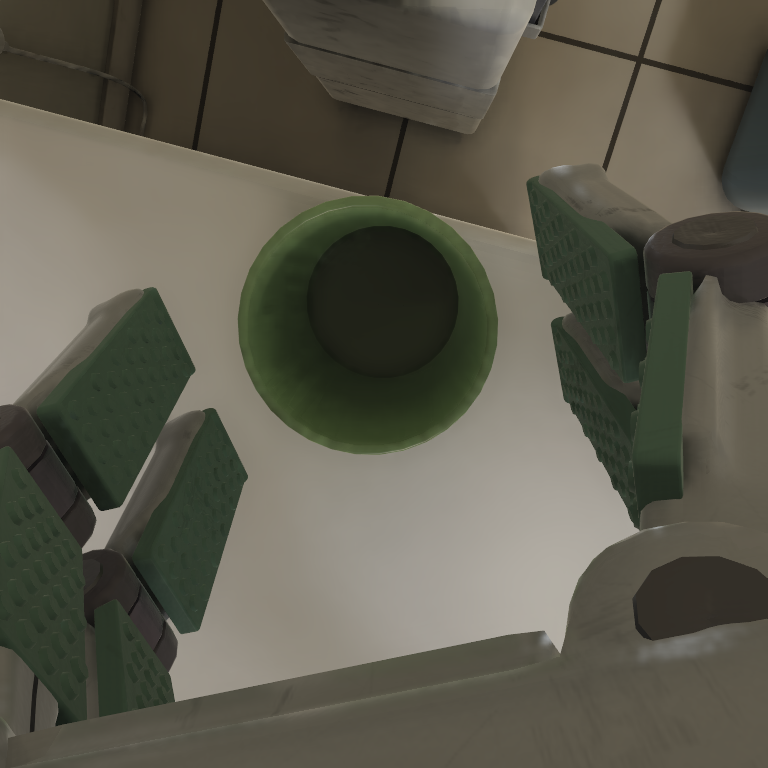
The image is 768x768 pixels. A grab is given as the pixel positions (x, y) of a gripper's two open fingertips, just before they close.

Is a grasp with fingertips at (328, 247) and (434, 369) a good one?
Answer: No

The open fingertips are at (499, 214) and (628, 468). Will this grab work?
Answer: No

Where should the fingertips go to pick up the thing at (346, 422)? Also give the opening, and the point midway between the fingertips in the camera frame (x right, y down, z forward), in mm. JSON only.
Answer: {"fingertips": [[254, 235], [500, 377]], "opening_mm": 82, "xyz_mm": [-1, -22, 192]}

